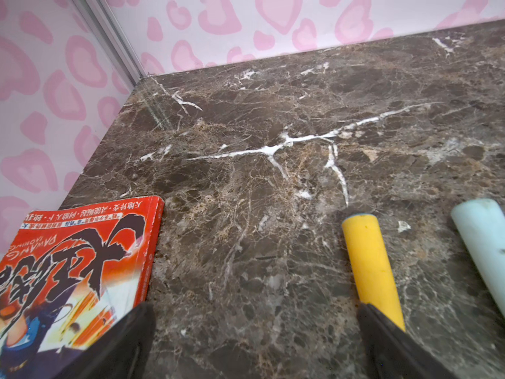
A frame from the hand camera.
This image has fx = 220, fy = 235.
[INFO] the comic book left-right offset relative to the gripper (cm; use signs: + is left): 15.8
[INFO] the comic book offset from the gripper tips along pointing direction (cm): 7.4
